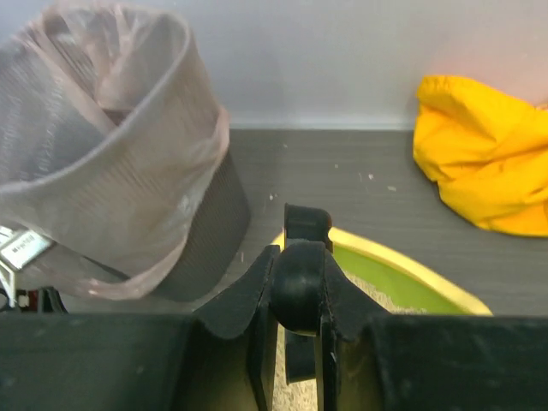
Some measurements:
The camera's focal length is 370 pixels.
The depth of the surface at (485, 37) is 0.50 meters.
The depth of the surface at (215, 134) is 0.40 meters.
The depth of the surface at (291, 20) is 0.55 meters.
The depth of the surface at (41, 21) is 0.44 meters.
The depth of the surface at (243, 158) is 0.67 meters.
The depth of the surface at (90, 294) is 0.41 meters.
